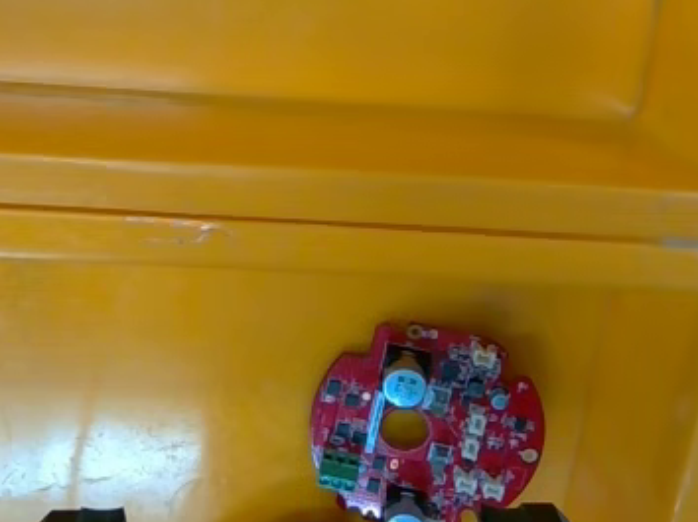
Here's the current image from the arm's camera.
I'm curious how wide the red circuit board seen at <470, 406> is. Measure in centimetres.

9.0 cm

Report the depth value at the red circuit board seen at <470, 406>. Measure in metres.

0.297 m

